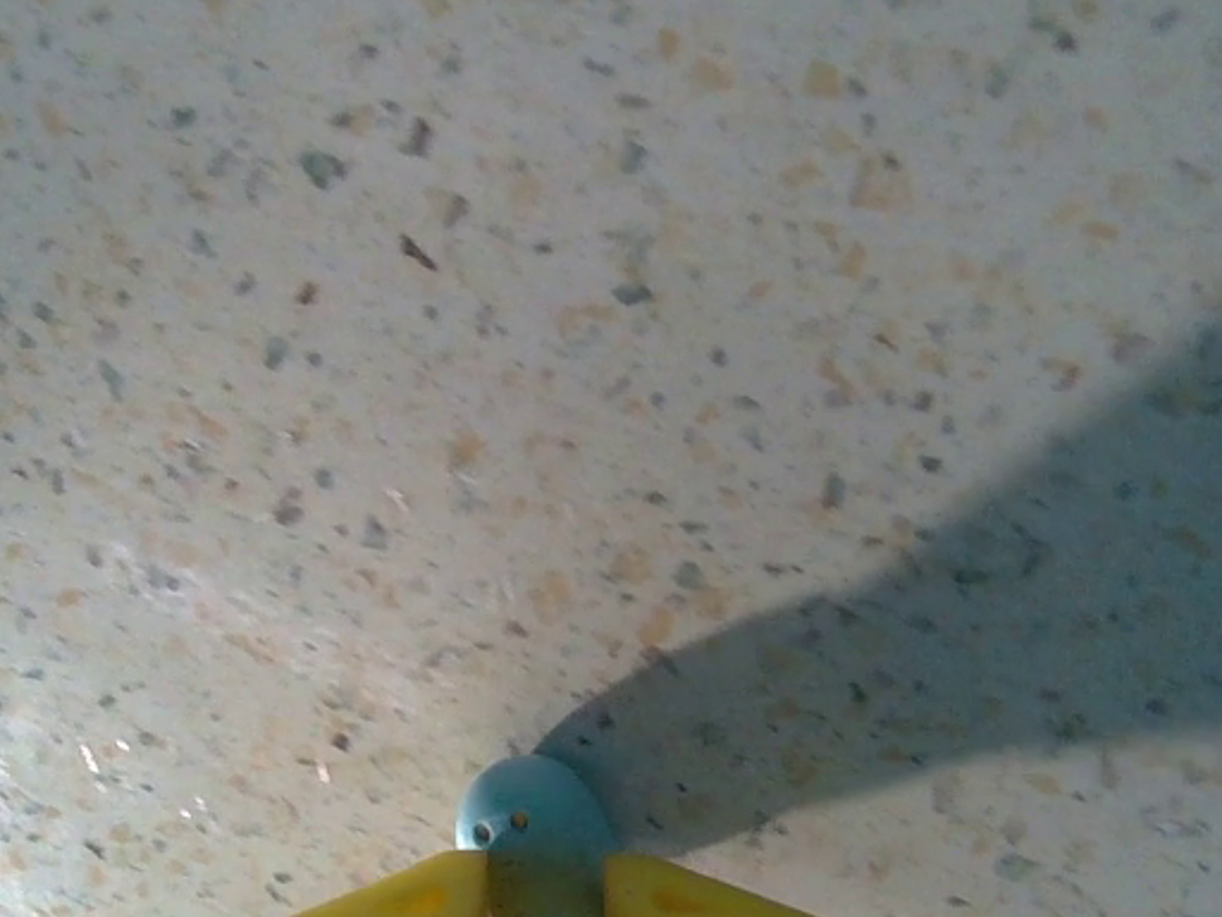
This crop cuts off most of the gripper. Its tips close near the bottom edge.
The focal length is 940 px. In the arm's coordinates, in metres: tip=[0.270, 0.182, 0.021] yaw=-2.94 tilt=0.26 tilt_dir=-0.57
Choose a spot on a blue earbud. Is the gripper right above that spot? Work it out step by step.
Blue earbud: pixel (531, 820)
Going straight down, the gripper lands at: (549, 894)
Gap right in the image ~ -0.003 m
Gap up in the image ~ 0.006 m
Image right, in the arm's axes = (cos(yaw), sin(yaw)) = (cos(-2.94), sin(-2.94)) = (-0.980, -0.200)
Image up, in the arm's axes = (-sin(yaw), cos(yaw)) = (0.200, -0.980)
Move = gap right * image right + gap up * image up = -0.003 * (-0.980, -0.200) + 0.006 * (0.200, -0.980) = (0.004, -0.005) m
New position = tip + move = (0.270, 0.182) + (0.004, -0.005) = (0.274, 0.177) m
Distance to move = sqrt(0.004**2 + (-0.005)**2) = 0.006 m
Lined up (within 0.02 m)? 0.006 < 0.02, so yes
